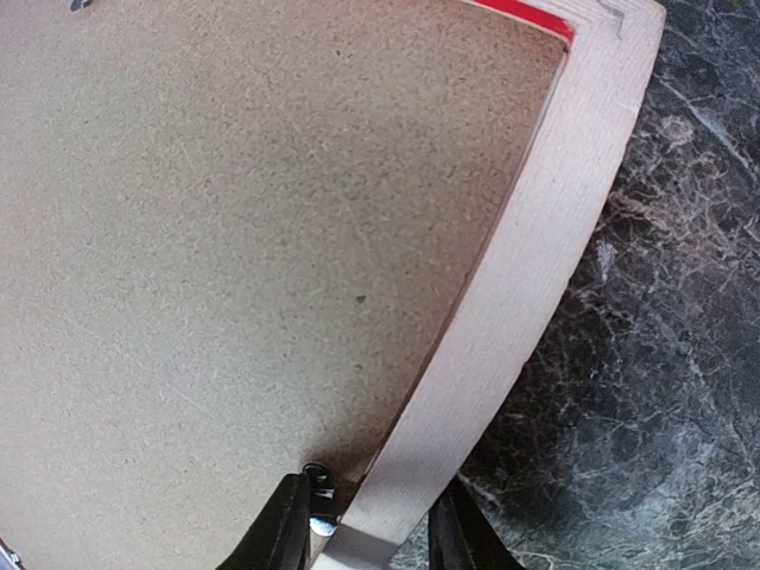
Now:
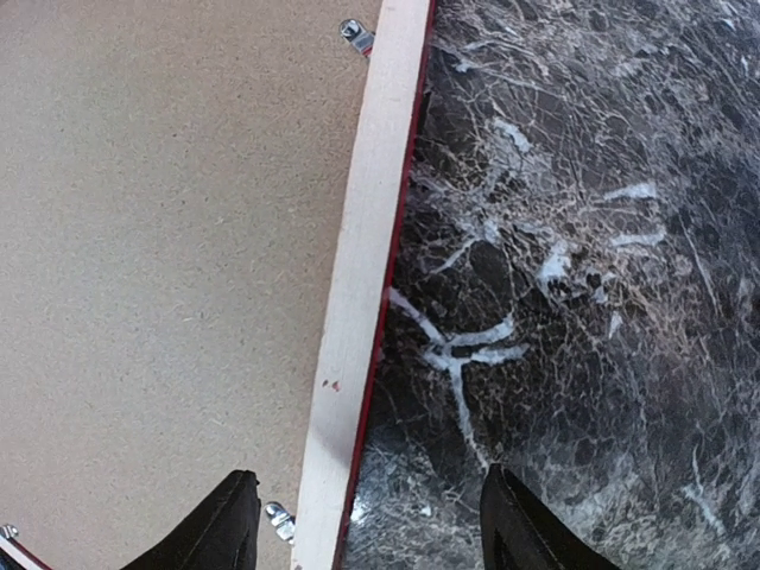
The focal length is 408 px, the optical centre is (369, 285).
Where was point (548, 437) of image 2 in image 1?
[562, 443]
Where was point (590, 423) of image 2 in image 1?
[619, 405]
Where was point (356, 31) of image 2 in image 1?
moved
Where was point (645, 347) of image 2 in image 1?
[665, 272]
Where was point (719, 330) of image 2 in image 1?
out of view
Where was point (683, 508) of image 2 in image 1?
out of view
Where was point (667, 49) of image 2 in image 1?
out of view
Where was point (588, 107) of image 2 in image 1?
out of view
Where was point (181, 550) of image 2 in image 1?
on the gripper
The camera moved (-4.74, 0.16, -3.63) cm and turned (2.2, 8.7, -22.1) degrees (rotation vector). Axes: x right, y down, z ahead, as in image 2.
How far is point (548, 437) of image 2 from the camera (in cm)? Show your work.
Match in image 1: (562, 443)
Lens distortion: too large to triangulate
Depth by eye ≈ 12.8 cm
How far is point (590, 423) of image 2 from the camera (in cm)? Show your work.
Match in image 1: (619, 405)
Lens distortion: too large to triangulate
Depth by eye ≈ 12.6 cm
